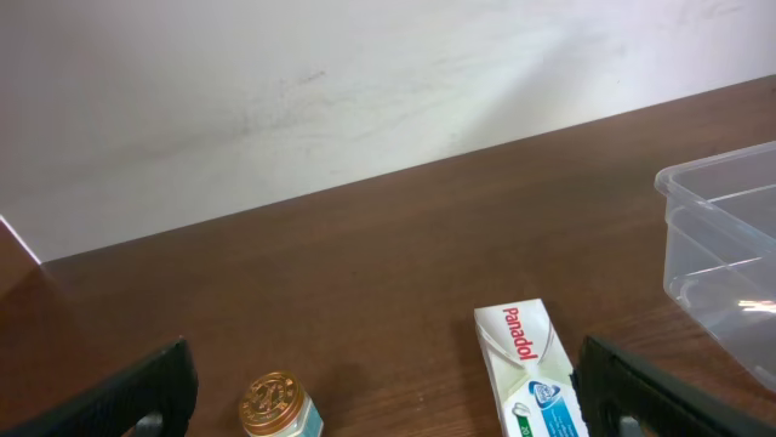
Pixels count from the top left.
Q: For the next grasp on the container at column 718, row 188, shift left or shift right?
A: right
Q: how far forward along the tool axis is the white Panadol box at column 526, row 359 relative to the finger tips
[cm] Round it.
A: approximately 11 cm
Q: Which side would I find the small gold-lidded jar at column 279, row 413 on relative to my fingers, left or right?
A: left
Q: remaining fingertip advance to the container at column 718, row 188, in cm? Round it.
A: approximately 19 cm
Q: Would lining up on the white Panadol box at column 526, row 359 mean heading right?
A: yes
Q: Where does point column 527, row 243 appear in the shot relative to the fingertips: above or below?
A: above
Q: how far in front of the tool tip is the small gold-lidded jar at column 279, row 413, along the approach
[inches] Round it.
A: approximately 3 in
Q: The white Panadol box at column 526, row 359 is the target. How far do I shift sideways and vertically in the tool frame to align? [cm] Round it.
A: 9 cm to the right / 12 cm down
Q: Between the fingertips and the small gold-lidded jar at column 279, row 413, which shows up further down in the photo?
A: the small gold-lidded jar at column 279, row 413
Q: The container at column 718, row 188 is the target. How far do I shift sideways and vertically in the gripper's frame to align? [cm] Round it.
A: 23 cm to the right / 3 cm down
